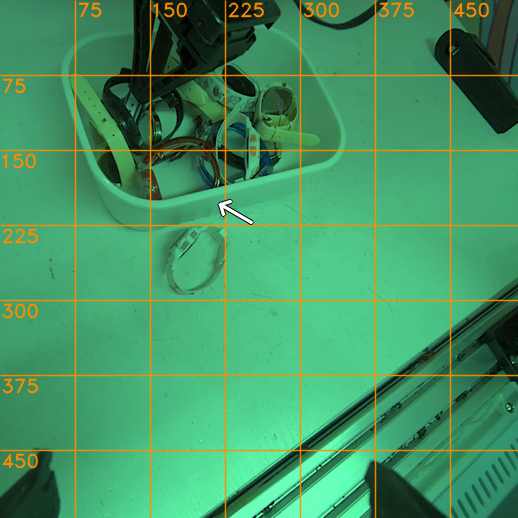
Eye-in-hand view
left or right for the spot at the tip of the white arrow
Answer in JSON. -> {"result": "right"}
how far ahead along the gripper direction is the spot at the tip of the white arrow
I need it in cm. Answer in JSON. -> {"result_cm": 26.3}
